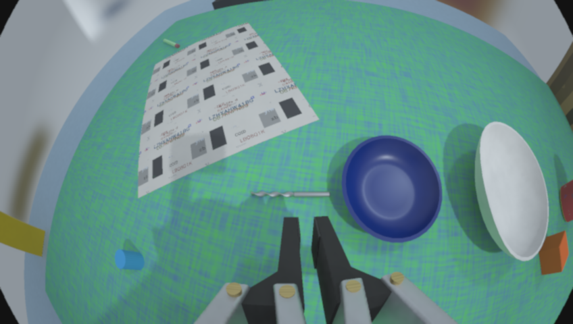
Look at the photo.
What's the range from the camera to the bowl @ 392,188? 13.8 centimeters
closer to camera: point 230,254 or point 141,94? point 230,254
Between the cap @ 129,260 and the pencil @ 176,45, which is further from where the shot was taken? the pencil
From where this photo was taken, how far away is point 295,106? 19.2 centimeters
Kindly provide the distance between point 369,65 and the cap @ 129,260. 33.9 centimeters
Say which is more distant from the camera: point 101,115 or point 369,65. point 101,115
